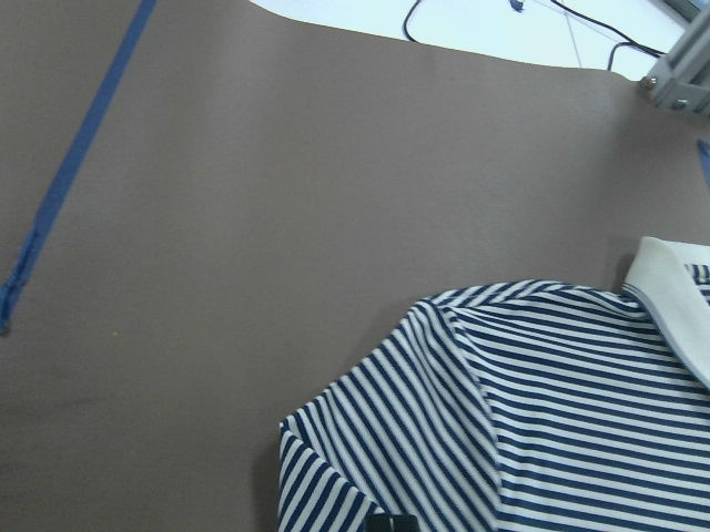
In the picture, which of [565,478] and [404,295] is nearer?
[565,478]

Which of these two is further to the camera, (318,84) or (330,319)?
(318,84)

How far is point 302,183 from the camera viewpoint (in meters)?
0.30

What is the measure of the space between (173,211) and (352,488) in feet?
0.56

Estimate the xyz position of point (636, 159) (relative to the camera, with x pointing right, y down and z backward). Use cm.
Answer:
(19.3, -7.6, -35.4)

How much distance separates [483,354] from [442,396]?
3.4 centimetres

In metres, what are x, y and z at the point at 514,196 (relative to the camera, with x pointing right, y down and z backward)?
(0.098, -0.045, -0.320)

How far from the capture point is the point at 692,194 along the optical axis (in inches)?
13.61

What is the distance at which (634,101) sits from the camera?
1.250 ft

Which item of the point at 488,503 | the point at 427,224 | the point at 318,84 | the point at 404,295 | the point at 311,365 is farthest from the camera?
the point at 318,84

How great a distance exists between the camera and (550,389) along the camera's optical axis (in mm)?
259

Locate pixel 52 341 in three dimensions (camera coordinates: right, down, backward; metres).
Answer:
(-0.138, 0.033, -0.235)

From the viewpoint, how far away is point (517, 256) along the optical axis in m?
0.30

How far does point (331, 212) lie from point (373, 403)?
0.365 feet

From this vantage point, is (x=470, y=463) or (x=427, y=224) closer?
(x=470, y=463)

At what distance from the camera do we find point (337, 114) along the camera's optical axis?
1.089ft

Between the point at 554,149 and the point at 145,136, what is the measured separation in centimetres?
26.0

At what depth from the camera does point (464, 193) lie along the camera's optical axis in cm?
31.6

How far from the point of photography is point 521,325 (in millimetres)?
276

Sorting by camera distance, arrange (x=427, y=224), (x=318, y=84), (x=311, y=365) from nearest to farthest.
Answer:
(x=311, y=365) → (x=427, y=224) → (x=318, y=84)

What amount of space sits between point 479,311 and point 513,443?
6.9cm

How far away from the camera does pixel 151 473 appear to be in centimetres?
21.5

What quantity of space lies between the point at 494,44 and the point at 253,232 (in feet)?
1.38
